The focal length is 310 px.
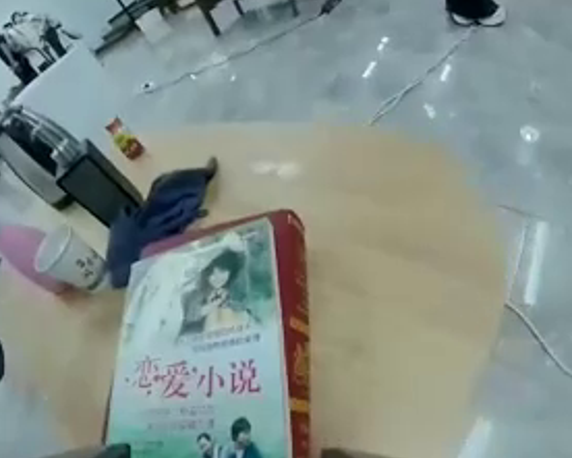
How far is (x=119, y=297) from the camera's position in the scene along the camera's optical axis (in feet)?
1.189

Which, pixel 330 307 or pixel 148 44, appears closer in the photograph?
pixel 330 307

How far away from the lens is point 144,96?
232.1cm

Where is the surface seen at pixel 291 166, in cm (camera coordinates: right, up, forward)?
(0.7, 7.8, 40.2)

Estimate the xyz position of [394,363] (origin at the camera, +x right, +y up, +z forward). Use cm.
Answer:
(8.7, -9.9, 22.5)

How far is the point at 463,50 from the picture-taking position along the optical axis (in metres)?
1.313

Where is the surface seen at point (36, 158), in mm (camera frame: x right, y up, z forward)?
(-476, 165, 506)

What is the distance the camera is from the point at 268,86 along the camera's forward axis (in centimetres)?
160.5

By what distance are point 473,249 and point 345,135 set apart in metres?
0.214

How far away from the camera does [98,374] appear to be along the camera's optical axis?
0.303 m

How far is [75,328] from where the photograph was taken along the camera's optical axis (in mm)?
362

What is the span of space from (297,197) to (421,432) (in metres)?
0.263

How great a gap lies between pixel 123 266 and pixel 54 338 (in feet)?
0.580

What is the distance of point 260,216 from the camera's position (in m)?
0.271

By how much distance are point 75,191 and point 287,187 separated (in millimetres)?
274

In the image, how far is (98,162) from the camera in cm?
36.3

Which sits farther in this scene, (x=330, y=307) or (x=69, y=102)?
(x=69, y=102)

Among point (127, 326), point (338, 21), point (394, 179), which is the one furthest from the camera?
point (338, 21)

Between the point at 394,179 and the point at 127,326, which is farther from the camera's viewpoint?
the point at 394,179

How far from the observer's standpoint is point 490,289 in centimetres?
23.6

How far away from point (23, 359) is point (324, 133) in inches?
23.09

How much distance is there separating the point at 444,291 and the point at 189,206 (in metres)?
0.302

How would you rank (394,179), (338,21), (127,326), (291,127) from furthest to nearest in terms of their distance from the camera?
(338,21) → (291,127) → (394,179) → (127,326)
